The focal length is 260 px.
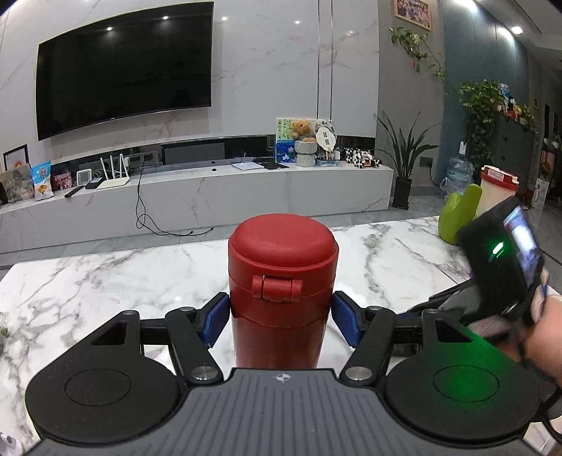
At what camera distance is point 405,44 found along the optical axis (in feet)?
4.89

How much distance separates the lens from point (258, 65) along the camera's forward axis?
1.37 m

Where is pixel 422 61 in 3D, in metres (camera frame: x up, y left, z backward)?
(1.428, -1.154, -1.578)

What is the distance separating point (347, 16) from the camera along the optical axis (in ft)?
4.32

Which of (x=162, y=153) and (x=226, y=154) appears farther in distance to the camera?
(x=226, y=154)

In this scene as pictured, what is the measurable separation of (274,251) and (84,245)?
5.343ft

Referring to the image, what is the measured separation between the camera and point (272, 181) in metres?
1.47

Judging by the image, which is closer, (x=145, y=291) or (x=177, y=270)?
(x=145, y=291)

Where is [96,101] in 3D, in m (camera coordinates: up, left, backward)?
(0.774, 1.079, -1.092)

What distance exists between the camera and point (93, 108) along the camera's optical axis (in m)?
1.10

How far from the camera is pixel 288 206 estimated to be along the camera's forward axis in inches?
61.51

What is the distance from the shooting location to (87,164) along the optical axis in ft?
4.29

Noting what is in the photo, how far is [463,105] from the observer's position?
1.70 m

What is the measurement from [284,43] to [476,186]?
1522 mm

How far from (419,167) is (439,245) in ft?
6.02

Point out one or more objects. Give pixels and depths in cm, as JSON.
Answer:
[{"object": "red flask", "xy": [281, 291], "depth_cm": 11.2}, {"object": "red lid", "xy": [500, 180], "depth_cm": 35.0}]

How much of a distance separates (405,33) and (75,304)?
2430 mm

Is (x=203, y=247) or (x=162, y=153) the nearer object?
(x=203, y=247)
